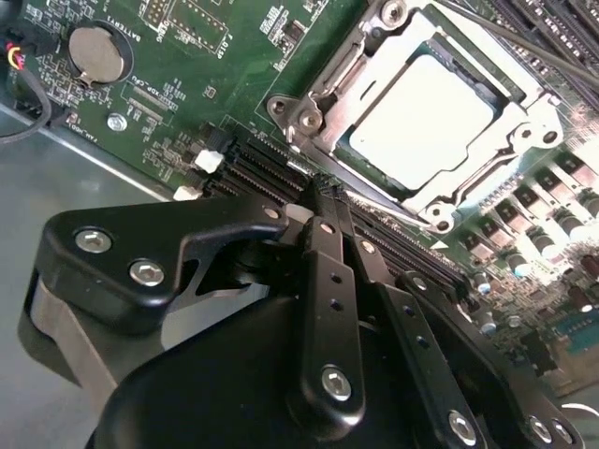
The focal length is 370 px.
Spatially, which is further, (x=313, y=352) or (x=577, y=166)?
(x=577, y=166)

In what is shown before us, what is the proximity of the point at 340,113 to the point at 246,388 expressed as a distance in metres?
0.107

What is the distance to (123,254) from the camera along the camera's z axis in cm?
7.2

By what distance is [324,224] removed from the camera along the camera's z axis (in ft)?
0.403

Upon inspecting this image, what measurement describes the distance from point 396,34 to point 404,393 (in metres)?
0.112

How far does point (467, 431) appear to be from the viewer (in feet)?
0.211

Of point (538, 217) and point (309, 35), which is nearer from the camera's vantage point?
point (309, 35)

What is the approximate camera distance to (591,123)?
0.144 metres

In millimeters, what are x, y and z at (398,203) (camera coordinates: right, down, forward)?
(45, -9, 166)

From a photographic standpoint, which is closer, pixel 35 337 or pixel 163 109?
pixel 35 337

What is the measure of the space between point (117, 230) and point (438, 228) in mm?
145

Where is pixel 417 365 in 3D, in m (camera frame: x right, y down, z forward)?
(0.024, 0.029, 0.075)

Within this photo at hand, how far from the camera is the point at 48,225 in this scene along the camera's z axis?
0.226 ft

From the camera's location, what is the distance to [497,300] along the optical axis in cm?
20.2

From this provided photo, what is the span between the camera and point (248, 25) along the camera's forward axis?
13.2 cm

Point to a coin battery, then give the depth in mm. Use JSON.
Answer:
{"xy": [96, 51], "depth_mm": 135}

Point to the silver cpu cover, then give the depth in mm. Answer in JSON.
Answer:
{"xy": [538, 94], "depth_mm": 137}

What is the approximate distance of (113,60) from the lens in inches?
5.38

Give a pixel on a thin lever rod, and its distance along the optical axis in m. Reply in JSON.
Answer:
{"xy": [372, 202], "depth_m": 0.170}

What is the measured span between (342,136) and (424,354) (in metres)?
0.095
